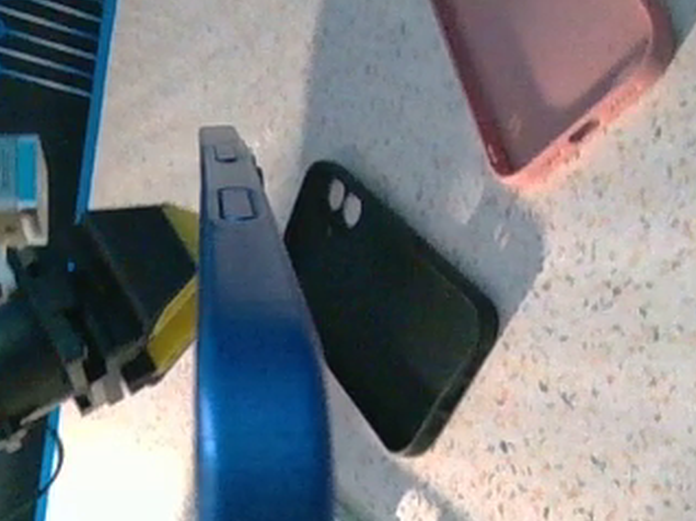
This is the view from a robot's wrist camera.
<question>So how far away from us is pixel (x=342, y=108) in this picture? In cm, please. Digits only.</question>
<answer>43.8</answer>
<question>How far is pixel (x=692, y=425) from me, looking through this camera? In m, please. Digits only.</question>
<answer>0.251</answer>
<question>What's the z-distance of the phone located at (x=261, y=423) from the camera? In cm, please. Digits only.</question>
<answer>4.9</answer>
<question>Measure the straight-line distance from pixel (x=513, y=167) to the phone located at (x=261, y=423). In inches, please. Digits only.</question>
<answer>11.4</answer>
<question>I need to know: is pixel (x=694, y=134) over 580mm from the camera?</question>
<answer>no</answer>
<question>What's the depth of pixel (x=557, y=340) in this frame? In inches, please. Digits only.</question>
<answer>11.7</answer>
